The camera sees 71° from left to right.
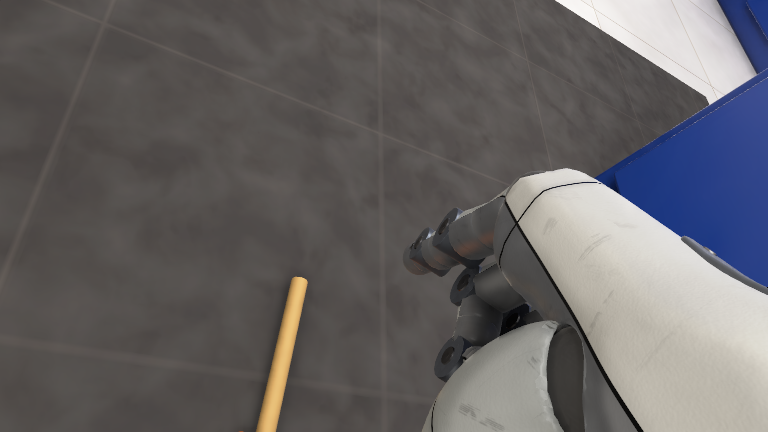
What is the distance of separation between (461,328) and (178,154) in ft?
0.982

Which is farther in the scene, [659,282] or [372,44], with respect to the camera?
[372,44]

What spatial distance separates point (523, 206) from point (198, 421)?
0.271 m

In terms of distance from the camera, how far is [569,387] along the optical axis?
0.090 m

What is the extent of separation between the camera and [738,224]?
0.496 m

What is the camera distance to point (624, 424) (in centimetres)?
7.5

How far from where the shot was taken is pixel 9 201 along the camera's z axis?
1.056ft

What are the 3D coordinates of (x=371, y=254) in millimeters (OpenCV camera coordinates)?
(-10, 32, 453)

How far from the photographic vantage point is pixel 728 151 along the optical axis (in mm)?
523

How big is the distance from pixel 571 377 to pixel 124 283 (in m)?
0.312

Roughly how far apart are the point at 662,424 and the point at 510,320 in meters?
0.113

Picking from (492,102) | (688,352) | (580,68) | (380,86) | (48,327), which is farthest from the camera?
(580,68)

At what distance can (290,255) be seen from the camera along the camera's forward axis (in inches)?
16.12

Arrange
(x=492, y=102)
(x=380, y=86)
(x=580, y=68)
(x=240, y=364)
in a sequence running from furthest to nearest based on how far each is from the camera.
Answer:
(x=580, y=68) → (x=492, y=102) → (x=380, y=86) → (x=240, y=364)

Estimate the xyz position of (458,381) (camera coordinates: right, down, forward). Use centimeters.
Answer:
(1.5, 3.2, 10.5)

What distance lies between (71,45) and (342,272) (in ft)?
0.853

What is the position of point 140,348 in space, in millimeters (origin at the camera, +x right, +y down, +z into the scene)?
(-146, 79, 323)

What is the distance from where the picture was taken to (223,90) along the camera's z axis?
0.450 meters

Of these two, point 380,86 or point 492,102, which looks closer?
point 380,86

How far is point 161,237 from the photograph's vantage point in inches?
14.25

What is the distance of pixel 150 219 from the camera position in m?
0.364

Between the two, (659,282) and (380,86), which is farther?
(380,86)

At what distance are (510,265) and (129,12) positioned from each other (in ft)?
1.404
